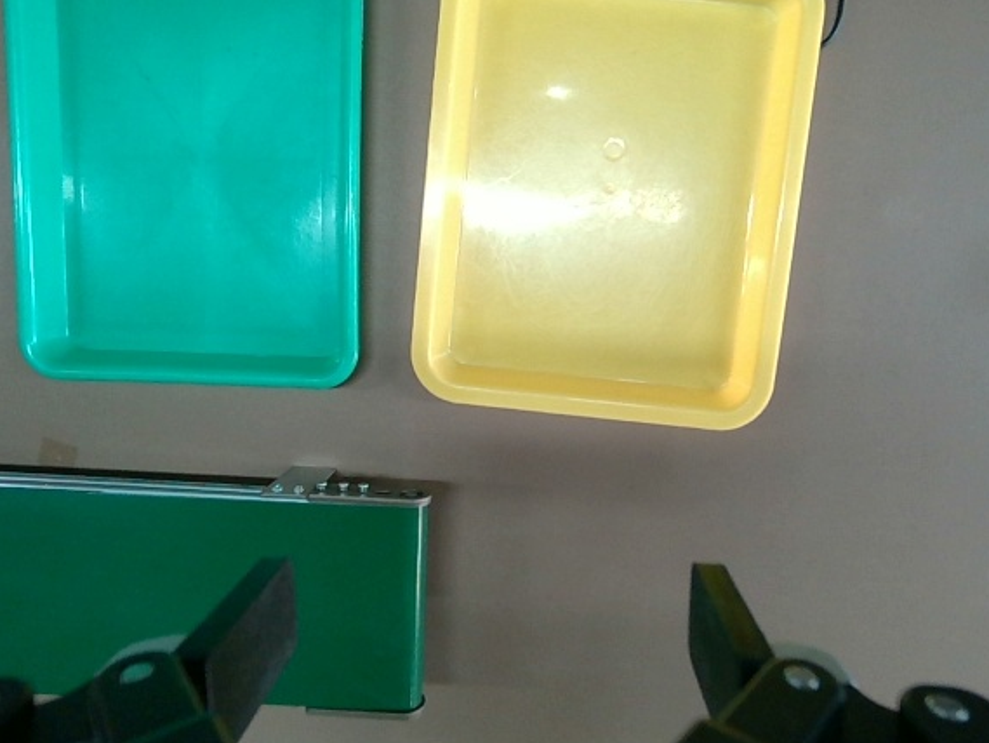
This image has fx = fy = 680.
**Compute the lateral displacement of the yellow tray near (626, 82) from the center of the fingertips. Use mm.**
right 75 millimeters

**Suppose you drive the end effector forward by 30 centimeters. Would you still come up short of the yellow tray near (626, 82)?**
yes

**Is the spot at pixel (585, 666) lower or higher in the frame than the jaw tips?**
lower

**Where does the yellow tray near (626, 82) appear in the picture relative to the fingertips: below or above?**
above

